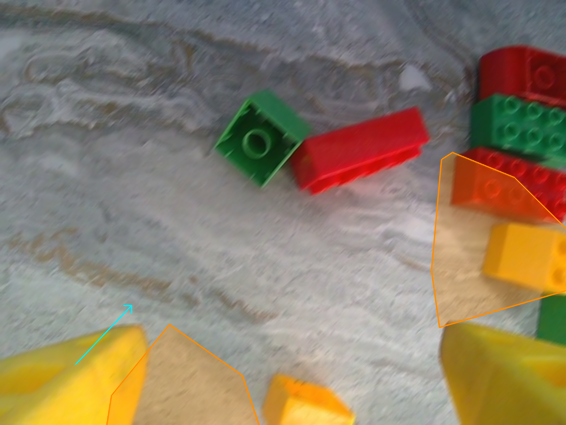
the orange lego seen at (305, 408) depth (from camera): 14.3 centimeters
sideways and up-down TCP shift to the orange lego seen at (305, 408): right by 0.6 centimeters, down by 6.3 centimeters
